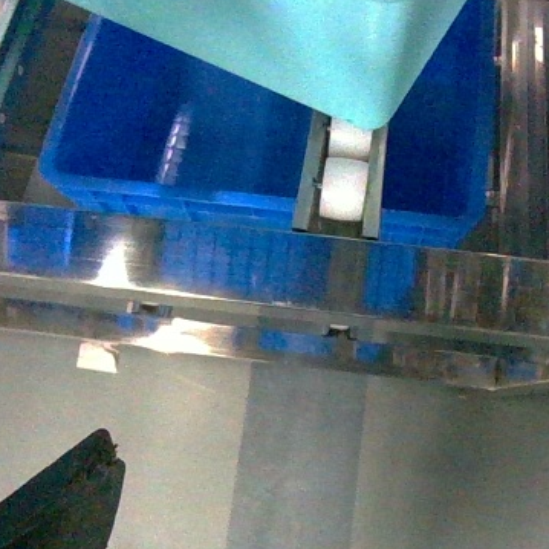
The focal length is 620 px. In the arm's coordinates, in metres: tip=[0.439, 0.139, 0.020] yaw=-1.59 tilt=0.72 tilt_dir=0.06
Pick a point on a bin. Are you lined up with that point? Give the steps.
Bin: pixel (262, 12)
Spot straight below the gripper: (362, 433)
Error right in the image ≈ -0.044 m
Error up in the image ≈ 0.180 m
Image right, in the arm's axes = (cos(yaw), sin(yaw)) = (cos(-1.59), sin(-1.59)) = (-0.019, -1.000)
Image up, in the arm's axes = (-sin(yaw), cos(yaw)) = (1.000, -0.019)
Move = error right * image right + error up * image up = -0.044 * (-0.019, -1.000) + 0.180 * (1.000, -0.019) = (0.181, 0.041) m
Target = tip + move = (0.439, 0.139) + (0.181, 0.041) = (0.620, 0.180) m
Distance to move = sqrt(0.181^2 + 0.041^2) = 0.186 m
Lined up (within 0.02 m)? 0.186 >= 0.02, so no
